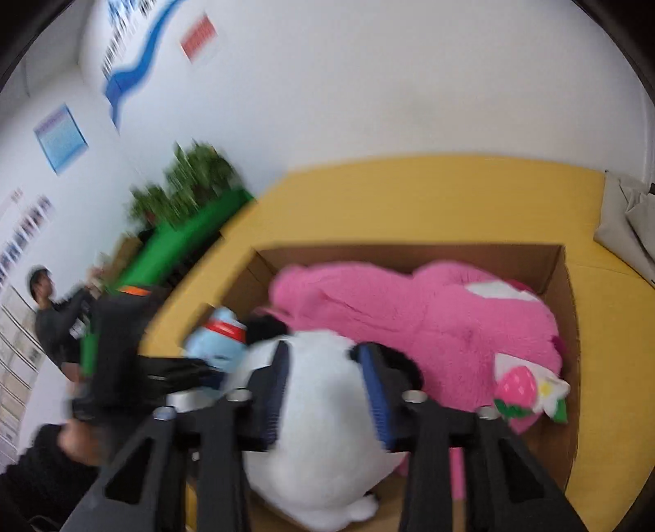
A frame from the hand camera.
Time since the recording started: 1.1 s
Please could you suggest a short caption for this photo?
Robot gripper above a box of plush toys
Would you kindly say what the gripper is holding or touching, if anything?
Possibly the white plush toy between its jaws
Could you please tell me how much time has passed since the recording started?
1.1 s
How much distance lies between the yellow desk at <409, 197> and the spot at pixel <168, 361>, point to point?
44.8 cm
camera to the yellow desk at <409, 197> distance pls
42.9 cm
Depth to the spot at pixel <177, 273>, please.
94.6 cm
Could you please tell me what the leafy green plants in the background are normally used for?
They are normally used to decorate a room.
